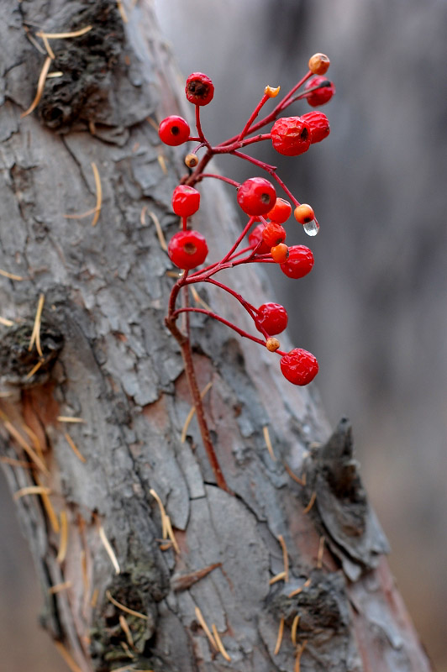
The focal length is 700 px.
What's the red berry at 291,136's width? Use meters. My estimate is 0.010 meters.
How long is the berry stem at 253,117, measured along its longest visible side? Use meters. Around 0.013 meters long.
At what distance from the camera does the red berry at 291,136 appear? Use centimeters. Roughly 16.8 centimeters from the viewpoint.
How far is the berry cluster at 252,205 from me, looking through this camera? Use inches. 6.5 inches or so.
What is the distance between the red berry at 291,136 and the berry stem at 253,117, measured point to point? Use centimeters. 1.0 centimeters or so.
